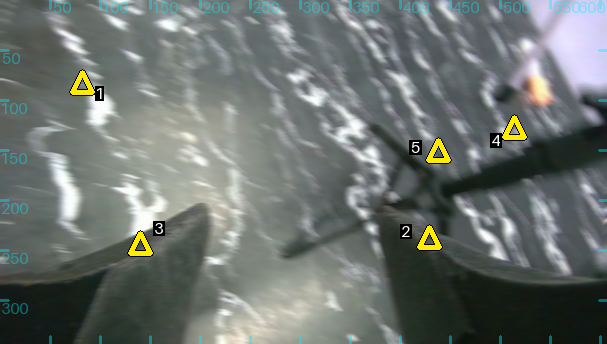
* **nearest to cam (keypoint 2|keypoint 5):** Keypoint 2
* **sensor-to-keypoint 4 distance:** 17.6 inches
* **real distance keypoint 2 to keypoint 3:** 3.6 inches
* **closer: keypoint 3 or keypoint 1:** Keypoint 3
